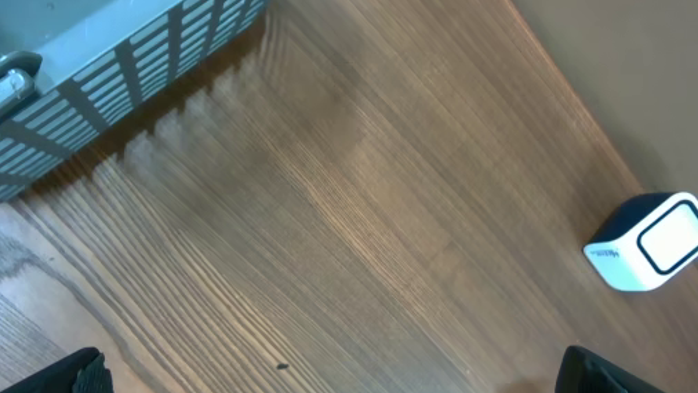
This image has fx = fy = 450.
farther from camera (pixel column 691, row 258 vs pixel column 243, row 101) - pixel column 691, row 258
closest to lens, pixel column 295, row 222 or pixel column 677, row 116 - pixel column 295, row 222
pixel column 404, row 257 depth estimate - 52.2 centimeters
